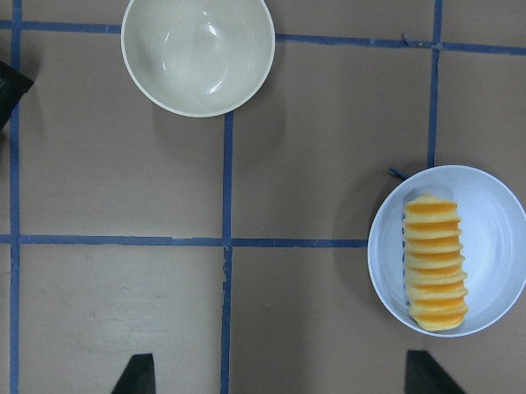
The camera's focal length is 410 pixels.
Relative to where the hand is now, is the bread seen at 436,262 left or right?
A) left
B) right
B
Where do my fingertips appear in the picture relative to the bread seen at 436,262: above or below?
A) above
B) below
B
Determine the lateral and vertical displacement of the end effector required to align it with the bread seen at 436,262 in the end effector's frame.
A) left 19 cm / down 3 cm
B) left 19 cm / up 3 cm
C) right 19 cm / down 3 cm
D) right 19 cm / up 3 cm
C
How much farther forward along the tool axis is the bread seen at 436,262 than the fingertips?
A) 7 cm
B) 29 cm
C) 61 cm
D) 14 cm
B
